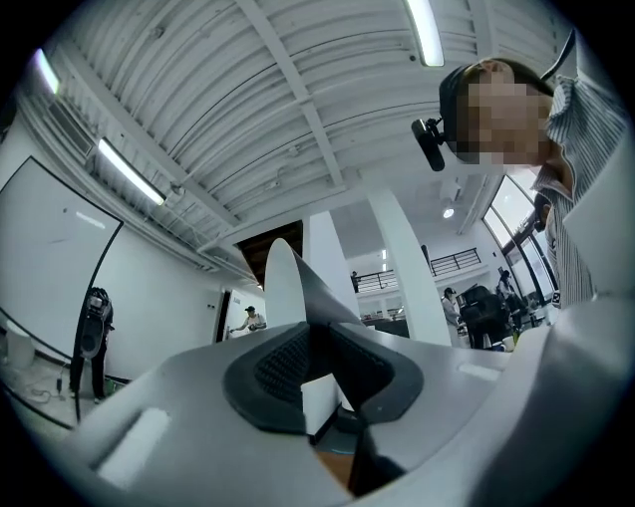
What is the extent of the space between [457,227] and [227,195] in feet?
26.20

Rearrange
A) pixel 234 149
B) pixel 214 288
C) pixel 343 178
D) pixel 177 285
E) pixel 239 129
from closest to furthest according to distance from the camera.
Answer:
pixel 239 129
pixel 234 149
pixel 343 178
pixel 177 285
pixel 214 288

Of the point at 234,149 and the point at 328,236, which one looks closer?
the point at 234,149

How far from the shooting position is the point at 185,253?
2.31 metres

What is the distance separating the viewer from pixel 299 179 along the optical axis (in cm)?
170.8

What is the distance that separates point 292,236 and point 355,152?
4.652 ft

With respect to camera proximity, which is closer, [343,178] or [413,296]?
[413,296]

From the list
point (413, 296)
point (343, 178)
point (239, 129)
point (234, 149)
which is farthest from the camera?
point (343, 178)

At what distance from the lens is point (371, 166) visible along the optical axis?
1.57 m

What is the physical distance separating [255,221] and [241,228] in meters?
0.28

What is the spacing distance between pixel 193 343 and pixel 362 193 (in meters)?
3.90

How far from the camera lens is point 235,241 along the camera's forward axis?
7.413 feet

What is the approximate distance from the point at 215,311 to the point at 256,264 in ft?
5.37

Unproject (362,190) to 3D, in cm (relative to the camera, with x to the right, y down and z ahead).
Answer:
(50.5, -70.7, 158.1)

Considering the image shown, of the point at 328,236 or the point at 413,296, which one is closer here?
the point at 413,296

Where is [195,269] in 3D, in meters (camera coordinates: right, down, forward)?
(-2.623, 0.353, 2.730)

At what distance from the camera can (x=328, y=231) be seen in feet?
8.86

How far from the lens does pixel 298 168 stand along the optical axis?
5.192 feet

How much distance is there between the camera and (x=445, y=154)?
128.6cm

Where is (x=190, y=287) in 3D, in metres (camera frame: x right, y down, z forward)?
(-2.599, 0.707, 2.526)

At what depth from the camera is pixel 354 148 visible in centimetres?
140.9

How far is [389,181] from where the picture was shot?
1590 mm

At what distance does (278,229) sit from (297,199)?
0.68 m
